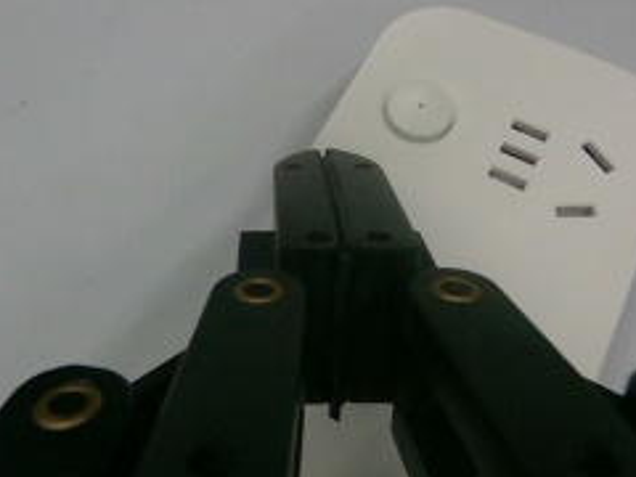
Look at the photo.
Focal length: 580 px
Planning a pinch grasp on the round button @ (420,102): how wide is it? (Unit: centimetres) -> roughly 1.5 cm
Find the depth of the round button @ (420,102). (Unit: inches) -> roughly 5.0 in
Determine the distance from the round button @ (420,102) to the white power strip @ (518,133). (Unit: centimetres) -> roughly 2.2 cm
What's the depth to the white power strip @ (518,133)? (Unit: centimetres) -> roughly 12.5 cm
